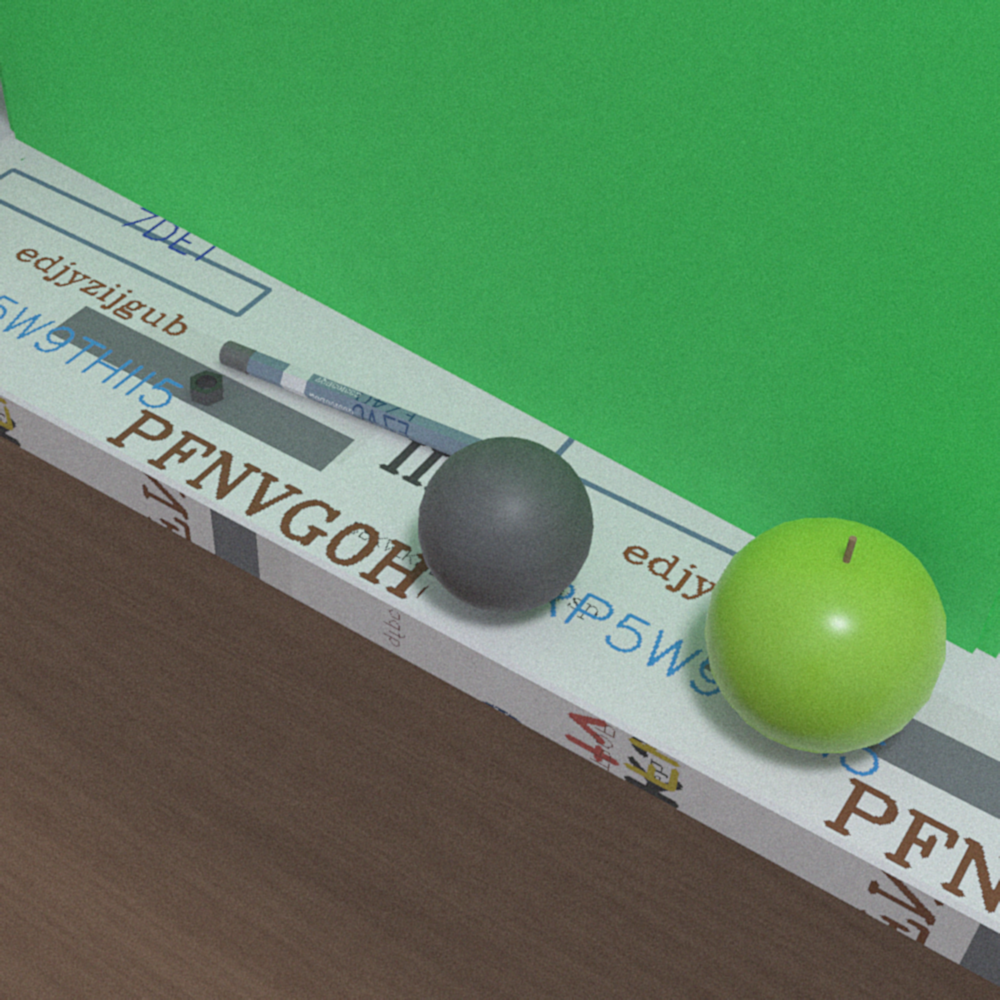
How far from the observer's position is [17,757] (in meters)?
1.299

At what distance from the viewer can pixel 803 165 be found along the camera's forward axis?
0.495 meters

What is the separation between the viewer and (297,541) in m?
0.590

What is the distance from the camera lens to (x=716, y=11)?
483 millimetres

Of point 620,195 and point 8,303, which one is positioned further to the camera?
point 8,303

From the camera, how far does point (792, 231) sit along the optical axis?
0.512m

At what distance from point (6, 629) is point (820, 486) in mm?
994

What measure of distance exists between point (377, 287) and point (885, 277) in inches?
9.21

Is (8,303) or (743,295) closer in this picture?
(743,295)

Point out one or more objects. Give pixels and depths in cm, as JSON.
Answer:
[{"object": "ball", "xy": [505, 524], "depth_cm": 52.8}]

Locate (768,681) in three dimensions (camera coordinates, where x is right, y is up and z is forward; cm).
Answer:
(8.3, -5.6, 49.6)

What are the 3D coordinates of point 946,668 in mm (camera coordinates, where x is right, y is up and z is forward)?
(157, -59, 563)

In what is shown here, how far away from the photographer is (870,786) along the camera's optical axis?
1.726ft

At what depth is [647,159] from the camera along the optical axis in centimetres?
53.2

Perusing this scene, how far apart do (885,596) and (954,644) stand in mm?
93

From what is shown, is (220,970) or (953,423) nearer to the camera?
(953,423)

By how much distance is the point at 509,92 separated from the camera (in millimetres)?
553

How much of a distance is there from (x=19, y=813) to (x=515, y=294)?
825 millimetres
